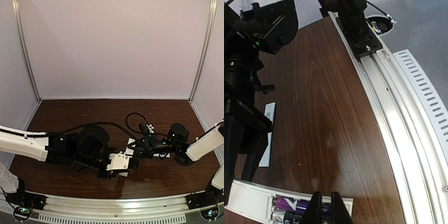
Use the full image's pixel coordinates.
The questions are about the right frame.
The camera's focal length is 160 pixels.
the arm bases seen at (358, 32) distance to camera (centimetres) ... 34.6
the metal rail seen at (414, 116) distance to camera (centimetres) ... 24.5
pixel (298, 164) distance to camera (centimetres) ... 27.3
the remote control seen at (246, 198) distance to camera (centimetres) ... 9.7
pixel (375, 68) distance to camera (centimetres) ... 31.3
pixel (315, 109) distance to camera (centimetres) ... 31.3
